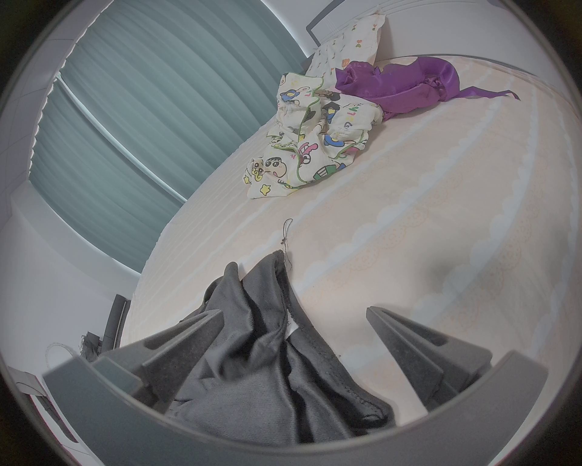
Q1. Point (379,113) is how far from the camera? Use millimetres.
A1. 175 millimetres

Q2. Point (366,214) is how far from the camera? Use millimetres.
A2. 141 millimetres

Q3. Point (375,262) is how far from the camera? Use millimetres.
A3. 113 millimetres

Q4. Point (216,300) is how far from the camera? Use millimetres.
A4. 165 millimetres

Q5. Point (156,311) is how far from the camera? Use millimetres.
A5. 325 millimetres

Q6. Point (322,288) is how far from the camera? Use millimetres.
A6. 128 millimetres

